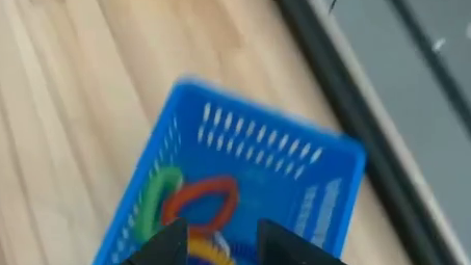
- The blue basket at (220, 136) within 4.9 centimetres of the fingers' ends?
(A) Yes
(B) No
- B
